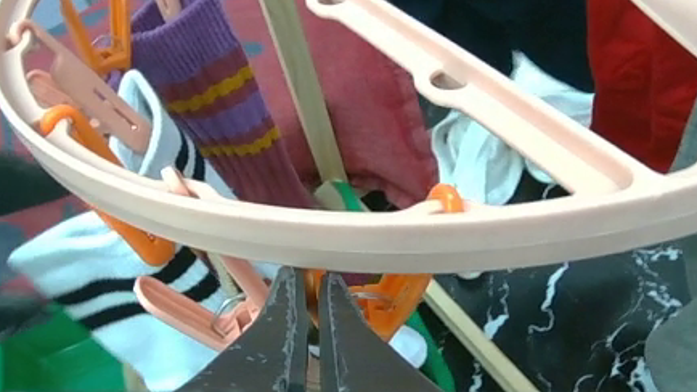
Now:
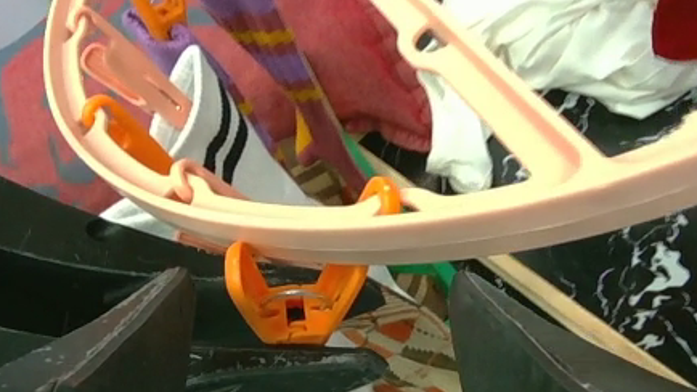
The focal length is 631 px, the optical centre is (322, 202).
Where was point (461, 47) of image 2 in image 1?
moved
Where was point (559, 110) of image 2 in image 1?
hidden
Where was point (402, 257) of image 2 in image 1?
moved
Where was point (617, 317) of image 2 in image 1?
out of view
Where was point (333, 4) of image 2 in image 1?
[362, 60]
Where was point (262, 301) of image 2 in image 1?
out of view
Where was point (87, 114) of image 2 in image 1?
moved
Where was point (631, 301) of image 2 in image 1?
out of view
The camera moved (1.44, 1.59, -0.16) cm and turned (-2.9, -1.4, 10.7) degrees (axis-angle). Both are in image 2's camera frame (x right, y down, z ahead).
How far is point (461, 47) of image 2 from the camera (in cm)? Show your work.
Match in image 1: it moved, so can't triangulate
Depth by eye ≈ 14.2 cm
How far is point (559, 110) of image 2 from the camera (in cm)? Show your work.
Match in image 1: hidden, so can't triangulate
Depth by eye ≈ 60.2 cm
